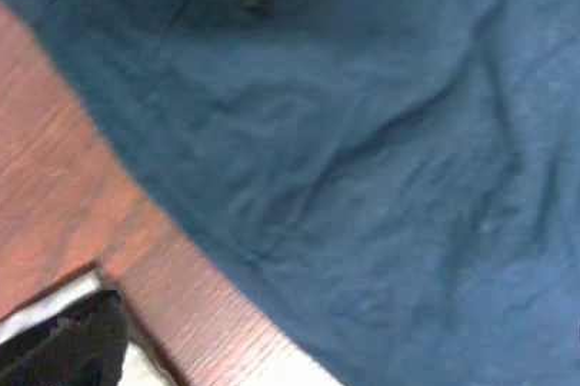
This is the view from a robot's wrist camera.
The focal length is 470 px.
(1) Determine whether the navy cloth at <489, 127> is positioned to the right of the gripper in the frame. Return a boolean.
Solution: true
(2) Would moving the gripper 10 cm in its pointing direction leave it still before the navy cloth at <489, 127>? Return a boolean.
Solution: true
